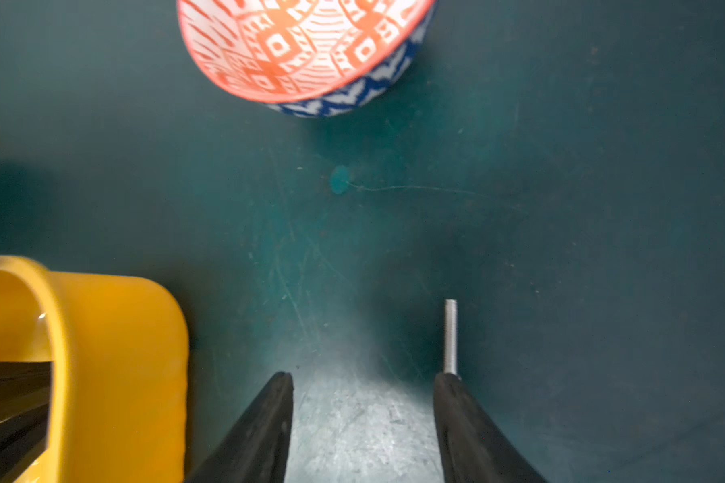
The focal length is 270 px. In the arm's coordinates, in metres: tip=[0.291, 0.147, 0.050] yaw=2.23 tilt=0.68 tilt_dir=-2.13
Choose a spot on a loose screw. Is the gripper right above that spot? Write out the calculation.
Loose screw: pixel (449, 334)
Spot straight below the gripper: (378, 361)
Error right in the picture ~ 0.033 m
Error up in the picture ~ 0.013 m
Picture right, in the arm's axes = (cos(yaw), sin(yaw)) = (cos(2.23), sin(2.23)) = (-0.612, 0.790)
Picture up, in the arm's axes = (-sin(yaw), cos(yaw)) = (-0.790, -0.612)
Move = error right * picture right + error up * picture up = 0.033 * (-0.612, 0.790) + 0.013 * (-0.790, -0.612) = (-0.030, 0.018) m
Goal = tip + move = (0.291, 0.147) + (-0.030, 0.018) = (0.261, 0.165) m
Distance to move = sqrt((-0.030)**2 + 0.018**2) = 0.035 m
Lined up (within 0.02 m)? 0.035 >= 0.02, so no
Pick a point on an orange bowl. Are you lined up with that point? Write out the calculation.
Orange bowl: pixel (297, 49)
Spot straight below the gripper: (378, 361)
Error right in the picture ~ -0.041 m
Error up in the picture ~ 0.154 m
Picture right, in the arm's axes = (cos(yaw), sin(yaw)) = (cos(2.23), sin(2.23)) = (-0.612, 0.790)
Picture up, in the arm's axes = (-sin(yaw), cos(yaw)) = (-0.790, -0.612)
Move = error right * picture right + error up * picture up = -0.041 * (-0.612, 0.790) + 0.154 * (-0.790, -0.612) = (-0.097, -0.127) m
Goal = tip + move = (0.291, 0.147) + (-0.097, -0.127) = (0.194, 0.020) m
Distance to move = sqrt((-0.097)**2 + (-0.127)**2) = 0.160 m
Lined up (within 0.02 m)? 0.160 >= 0.02, so no
